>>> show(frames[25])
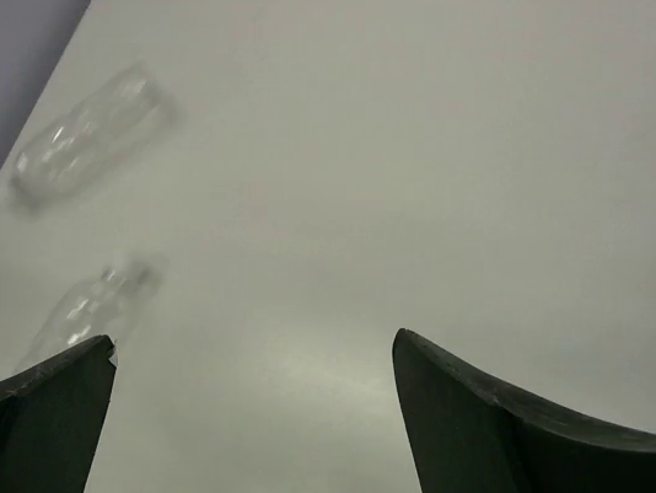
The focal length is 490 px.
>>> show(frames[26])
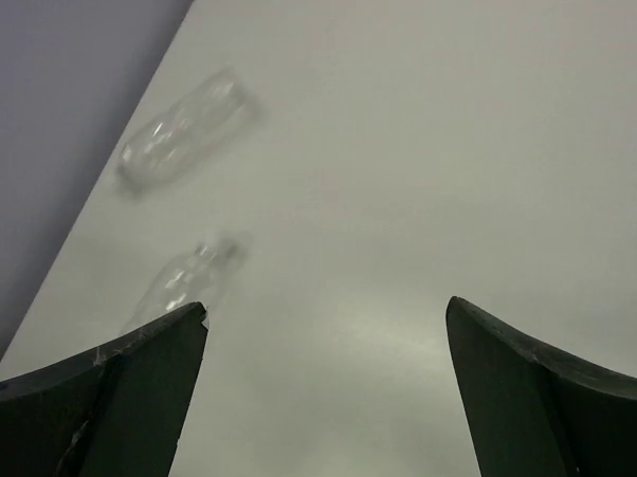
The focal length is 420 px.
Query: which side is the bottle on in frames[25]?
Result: Left
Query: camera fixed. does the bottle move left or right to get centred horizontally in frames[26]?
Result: Right
